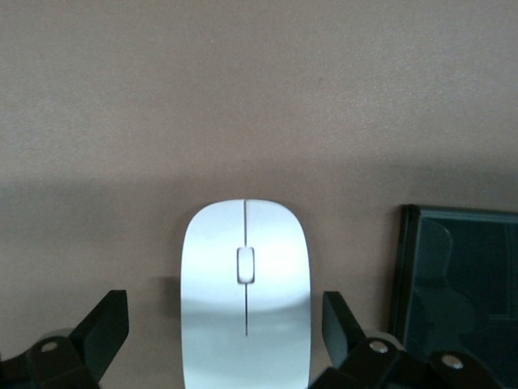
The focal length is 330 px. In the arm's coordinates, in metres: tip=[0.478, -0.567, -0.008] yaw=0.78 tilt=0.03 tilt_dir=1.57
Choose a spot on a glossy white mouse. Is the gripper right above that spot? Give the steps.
Glossy white mouse: at (246, 294)
Going straight down, the gripper lands at: (225, 312)
Error right in the image ≈ 0.010 m
Error up in the image ≈ 0.020 m
Image right, in the arm's axes = (cos(yaw), sin(yaw)) = (cos(0.78), sin(0.78)) = (0.711, 0.703)
Image up, in the arm's axes = (-sin(yaw), cos(yaw)) = (-0.703, 0.711)
Move = error right · image right + error up · image up = 0.010 · (0.711, 0.703) + 0.020 · (-0.703, 0.711) = (-0.007, 0.021) m
Goal = tip + move = (0.478, -0.567) + (-0.007, 0.021) = (0.471, -0.546) m
Length of the move = √((-0.007)² + 0.021²) = 0.022 m
Lined up (within 0.02 m)? 0.022 ≥ 0.02, so no
